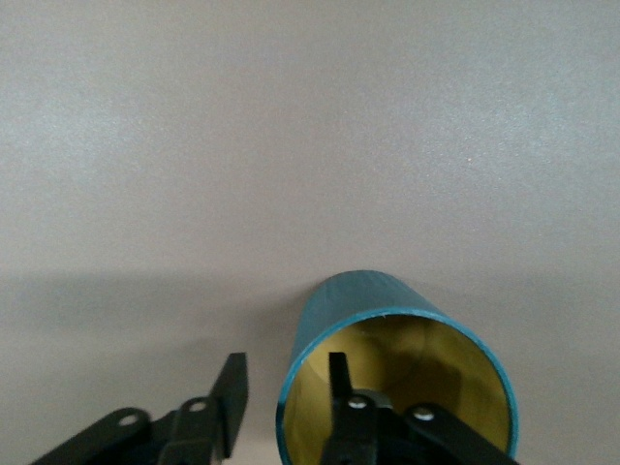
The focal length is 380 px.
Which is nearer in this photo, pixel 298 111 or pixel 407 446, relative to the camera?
pixel 407 446

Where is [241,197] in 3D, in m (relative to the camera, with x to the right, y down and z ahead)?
(-0.039, -0.020, 0.207)

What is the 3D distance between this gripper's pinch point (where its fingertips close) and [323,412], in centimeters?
3.5

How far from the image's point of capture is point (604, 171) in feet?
0.677

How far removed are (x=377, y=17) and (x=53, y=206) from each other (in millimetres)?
206

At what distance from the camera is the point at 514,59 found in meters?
0.200

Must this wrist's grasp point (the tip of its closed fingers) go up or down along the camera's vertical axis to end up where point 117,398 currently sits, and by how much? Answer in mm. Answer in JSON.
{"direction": "down", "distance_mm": 38}

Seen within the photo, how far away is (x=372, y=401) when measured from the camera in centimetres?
11.7

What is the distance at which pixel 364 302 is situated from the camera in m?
0.142

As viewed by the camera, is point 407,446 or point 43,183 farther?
point 43,183

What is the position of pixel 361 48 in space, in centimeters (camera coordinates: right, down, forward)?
(2.6, -9.9, 19.9)

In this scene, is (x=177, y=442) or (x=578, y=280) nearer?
(x=177, y=442)

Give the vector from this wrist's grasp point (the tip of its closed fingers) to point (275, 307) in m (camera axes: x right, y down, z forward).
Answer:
(-0.010, -0.018, 0.049)

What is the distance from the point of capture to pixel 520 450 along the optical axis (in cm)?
21.8

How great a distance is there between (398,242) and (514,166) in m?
0.076

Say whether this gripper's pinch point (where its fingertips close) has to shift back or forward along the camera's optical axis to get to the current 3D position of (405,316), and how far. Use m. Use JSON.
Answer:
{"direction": "forward", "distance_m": 0.042}

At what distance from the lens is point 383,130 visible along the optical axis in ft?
0.665

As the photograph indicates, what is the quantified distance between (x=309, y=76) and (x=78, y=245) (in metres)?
0.160

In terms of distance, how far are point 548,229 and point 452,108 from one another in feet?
0.284

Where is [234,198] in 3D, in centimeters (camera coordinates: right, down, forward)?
(-4.3, -2.0, 20.7)

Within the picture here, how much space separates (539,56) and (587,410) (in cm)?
20.2

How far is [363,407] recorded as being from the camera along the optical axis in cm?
11.4

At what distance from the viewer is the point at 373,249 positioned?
0.208 meters

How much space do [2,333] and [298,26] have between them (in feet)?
0.796

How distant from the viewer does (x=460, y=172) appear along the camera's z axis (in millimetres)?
204
